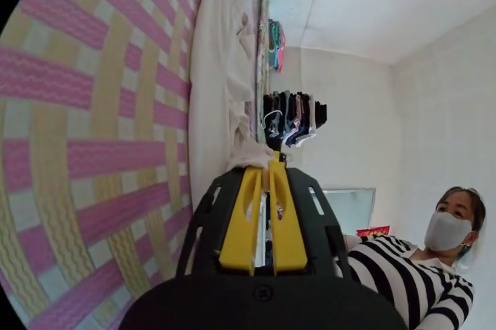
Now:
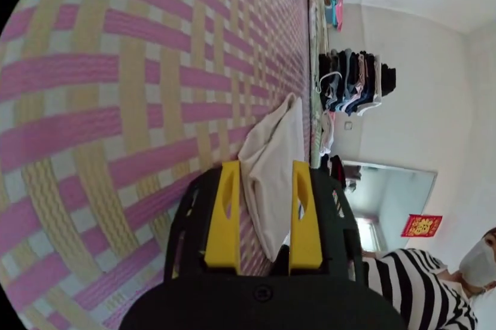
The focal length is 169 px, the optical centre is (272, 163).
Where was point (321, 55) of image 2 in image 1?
[265, 96]
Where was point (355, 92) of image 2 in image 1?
[294, 126]
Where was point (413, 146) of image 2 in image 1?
[349, 169]
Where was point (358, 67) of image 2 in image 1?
[295, 105]
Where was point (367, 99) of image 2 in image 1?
[303, 132]
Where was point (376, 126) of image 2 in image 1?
[314, 155]
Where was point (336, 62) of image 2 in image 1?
[277, 102]
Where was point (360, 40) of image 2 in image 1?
[297, 82]
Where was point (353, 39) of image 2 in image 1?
[291, 81]
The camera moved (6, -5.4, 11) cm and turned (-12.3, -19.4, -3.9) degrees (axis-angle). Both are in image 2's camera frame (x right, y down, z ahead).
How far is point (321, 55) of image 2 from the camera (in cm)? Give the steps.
In image 1: (265, 96)
Lens distortion: too large to triangulate
Depth by eye ~ 89.7 cm
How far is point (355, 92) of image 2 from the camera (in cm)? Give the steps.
In image 1: (294, 126)
Lens distortion: too large to triangulate
Depth by eye ~ 91.3 cm
